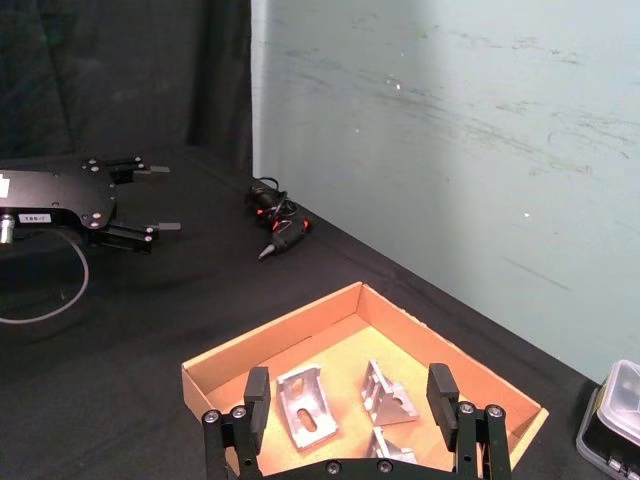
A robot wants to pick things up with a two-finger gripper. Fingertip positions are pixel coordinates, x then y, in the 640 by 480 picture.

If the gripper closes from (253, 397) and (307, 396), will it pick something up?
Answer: No

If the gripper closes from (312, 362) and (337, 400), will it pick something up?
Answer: No

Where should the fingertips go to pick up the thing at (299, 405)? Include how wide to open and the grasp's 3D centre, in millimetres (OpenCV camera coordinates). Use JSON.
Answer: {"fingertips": [[261, 406], [329, 383]], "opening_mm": 60, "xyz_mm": [-18, 122, 312]}

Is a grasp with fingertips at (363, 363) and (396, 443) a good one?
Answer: Yes

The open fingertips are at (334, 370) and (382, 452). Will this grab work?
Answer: No

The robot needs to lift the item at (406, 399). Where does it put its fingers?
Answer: [[359, 363], [410, 441]]

